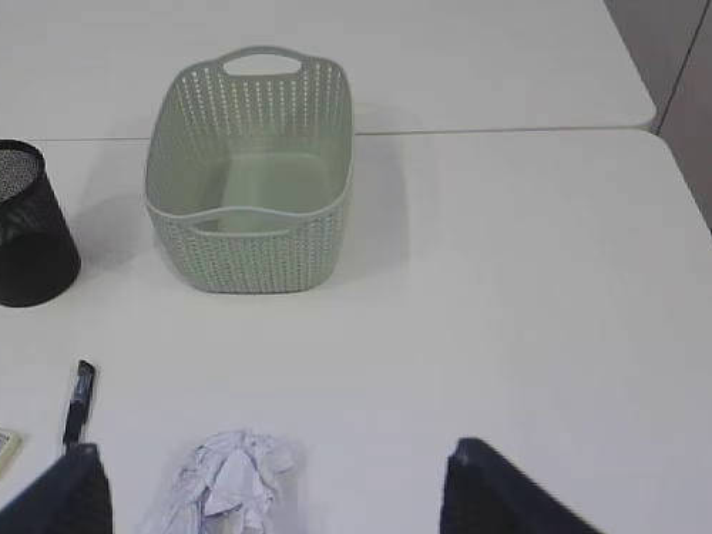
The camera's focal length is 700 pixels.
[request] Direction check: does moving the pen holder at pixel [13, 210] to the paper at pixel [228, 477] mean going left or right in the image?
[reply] right
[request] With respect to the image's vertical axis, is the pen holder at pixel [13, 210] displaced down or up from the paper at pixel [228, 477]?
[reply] up
